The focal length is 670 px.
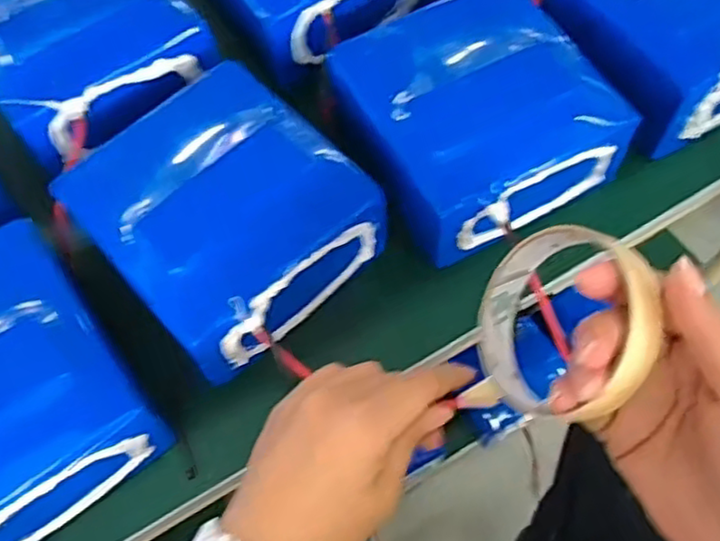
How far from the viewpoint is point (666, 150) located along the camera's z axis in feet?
1.516

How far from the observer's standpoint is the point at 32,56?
1.492 feet

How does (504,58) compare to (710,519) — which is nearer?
(710,519)

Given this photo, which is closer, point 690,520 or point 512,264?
point 690,520

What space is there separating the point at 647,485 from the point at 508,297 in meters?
0.100

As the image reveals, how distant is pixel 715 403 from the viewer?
0.809 feet

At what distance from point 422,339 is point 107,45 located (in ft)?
0.977

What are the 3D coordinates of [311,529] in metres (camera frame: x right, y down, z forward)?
(-0.021, 0.110, 0.286)

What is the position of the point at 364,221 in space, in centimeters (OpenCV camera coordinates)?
(0.3, -2.8, 39.0)

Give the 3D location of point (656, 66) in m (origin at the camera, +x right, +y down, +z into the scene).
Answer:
(0.215, -0.148, 0.487)

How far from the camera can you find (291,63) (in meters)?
0.480

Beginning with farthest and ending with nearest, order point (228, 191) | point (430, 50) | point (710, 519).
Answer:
point (430, 50) > point (228, 191) > point (710, 519)

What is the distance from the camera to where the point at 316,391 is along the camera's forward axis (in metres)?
0.326

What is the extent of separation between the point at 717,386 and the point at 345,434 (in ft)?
0.482

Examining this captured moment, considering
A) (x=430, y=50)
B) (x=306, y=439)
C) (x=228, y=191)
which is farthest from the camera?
(x=430, y=50)

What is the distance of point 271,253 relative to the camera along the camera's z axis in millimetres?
387

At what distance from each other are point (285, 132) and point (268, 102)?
2.6cm

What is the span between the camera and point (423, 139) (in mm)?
432

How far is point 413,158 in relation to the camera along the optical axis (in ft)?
1.427

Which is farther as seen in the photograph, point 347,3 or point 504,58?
point 347,3

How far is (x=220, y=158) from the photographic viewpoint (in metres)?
0.391

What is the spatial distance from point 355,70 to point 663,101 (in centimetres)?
23.0

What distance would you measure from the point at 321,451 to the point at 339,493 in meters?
0.020
